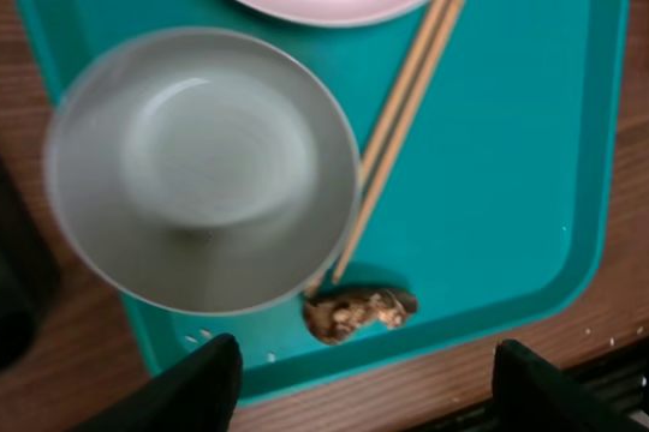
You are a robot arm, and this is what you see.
Which lies at a greater distance from the gripper's fingertips, the teal tray located at (x=483, y=234) or the white bowl located at (x=203, y=192)? Return JSON.
Answer: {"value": "teal tray"}
In the wrist camera image, does the teal tray located at (x=483, y=234) need to be moved right or left to be at the brown food scrap located at (x=341, y=311)? Return JSON.
Answer: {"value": "left"}
relative to the brown food scrap located at (x=341, y=311), is the white bowl located at (x=203, y=192) down or up in the photo
Return JSON.
Answer: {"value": "up"}
